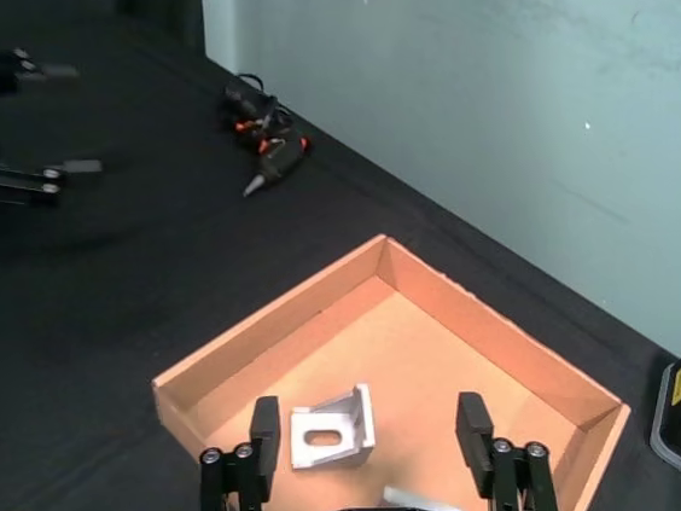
Query: Of the two, the box located at [263, 346] and the spot at pixel [610, 234], which one is farther back?
Result: The spot at pixel [610, 234]
Query: Say the depth of the spot at pixel [63, 284].
Result: 327mm
Query: Does the camera see the spot at pixel [16, 4] from a shorter distance than the spot at pixel [170, 469]? Return a boolean.
Result: False
Query: Which is at a greater distance from the camera, the spot at pixel [435, 232] or the spot at pixel [342, 481]?
Result: The spot at pixel [435, 232]
Query: Measure how far the box located at [263, 346] and the spot at pixel [10, 5] are from each other.
Result: 700mm
Query: what depth is the spot at pixel [10, 5] at
Result: 672mm
Query: What's the spatial distance between the spot at pixel [170, 469] and the spot at pixel [16, 4]?
Result: 744mm
